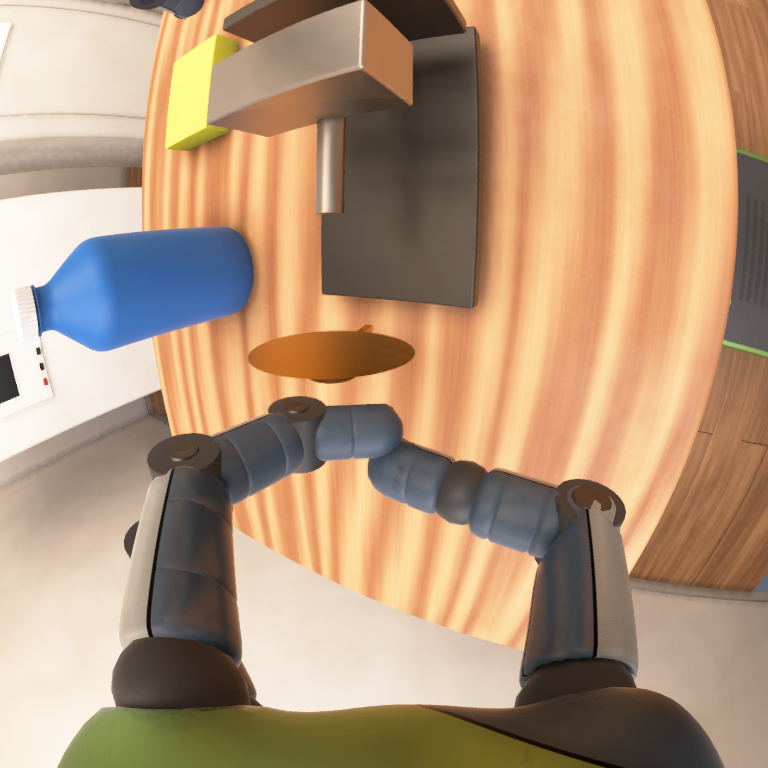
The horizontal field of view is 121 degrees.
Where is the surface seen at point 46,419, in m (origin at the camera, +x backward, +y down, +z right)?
(-0.889, 0.126, -1.193)

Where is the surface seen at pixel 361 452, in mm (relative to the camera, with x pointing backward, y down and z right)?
(-97, 18, -6)

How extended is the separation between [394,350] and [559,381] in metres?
0.132

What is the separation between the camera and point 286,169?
29.9cm

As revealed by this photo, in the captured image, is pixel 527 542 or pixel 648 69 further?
pixel 648 69

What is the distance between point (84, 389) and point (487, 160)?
1440 millimetres

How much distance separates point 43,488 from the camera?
1423 mm

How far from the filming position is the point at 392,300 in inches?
11.65

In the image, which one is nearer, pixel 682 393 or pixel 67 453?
pixel 682 393

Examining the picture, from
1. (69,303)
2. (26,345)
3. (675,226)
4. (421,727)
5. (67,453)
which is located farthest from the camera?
(67,453)

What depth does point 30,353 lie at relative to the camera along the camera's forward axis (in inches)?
31.57

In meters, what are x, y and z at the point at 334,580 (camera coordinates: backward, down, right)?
(-0.478, 0.289, -0.073)

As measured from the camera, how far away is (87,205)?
87.1 centimetres

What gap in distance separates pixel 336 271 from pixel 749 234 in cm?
90.2

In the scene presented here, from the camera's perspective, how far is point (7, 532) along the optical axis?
1.040 metres

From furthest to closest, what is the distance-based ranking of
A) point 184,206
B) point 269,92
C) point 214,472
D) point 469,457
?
point 184,206 > point 469,457 > point 269,92 > point 214,472

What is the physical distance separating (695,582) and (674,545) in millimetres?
282

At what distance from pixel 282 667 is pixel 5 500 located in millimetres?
1983

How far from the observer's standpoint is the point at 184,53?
0.998ft

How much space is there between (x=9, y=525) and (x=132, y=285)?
2.157m

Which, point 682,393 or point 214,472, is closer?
point 214,472

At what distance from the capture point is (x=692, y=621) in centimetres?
81.8

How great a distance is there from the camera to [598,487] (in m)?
0.082
